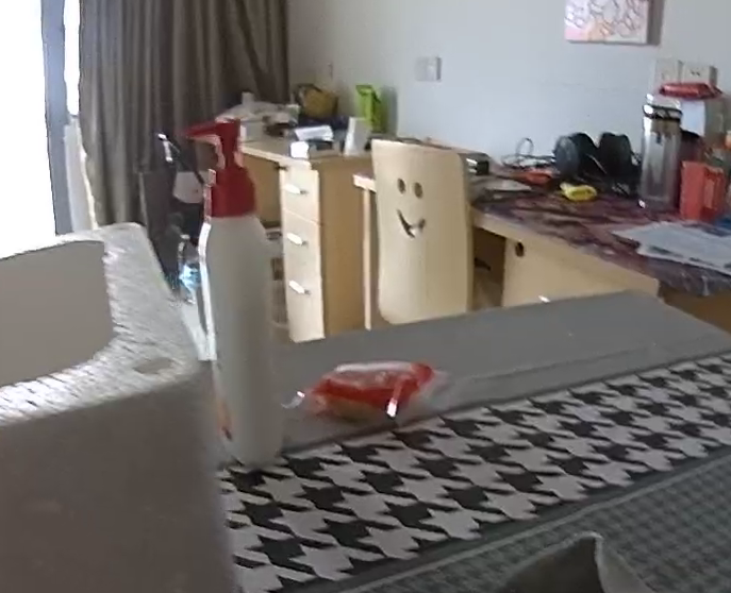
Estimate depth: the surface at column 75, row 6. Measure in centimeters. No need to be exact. 322 cm.
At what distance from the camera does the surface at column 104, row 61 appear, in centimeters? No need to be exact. 330 cm.
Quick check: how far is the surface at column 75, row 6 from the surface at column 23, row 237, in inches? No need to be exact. 53 in.
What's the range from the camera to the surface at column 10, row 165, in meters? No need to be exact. 3.33 m.
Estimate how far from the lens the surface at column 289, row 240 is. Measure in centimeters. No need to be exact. 221 cm.
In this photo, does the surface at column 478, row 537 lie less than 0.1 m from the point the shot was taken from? No.
